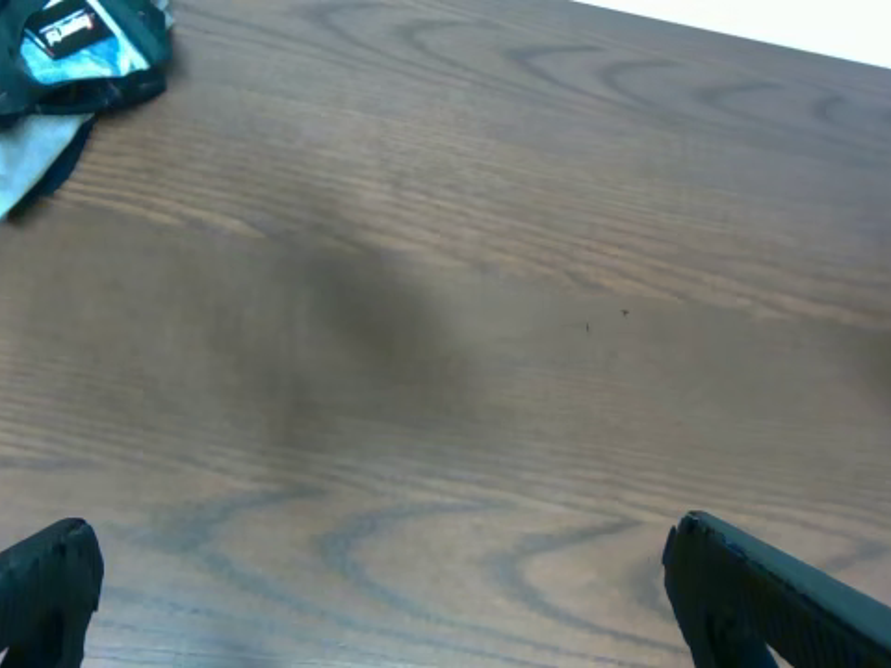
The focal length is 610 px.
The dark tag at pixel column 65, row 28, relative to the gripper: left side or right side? Left
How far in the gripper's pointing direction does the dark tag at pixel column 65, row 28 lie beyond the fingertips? 37 cm
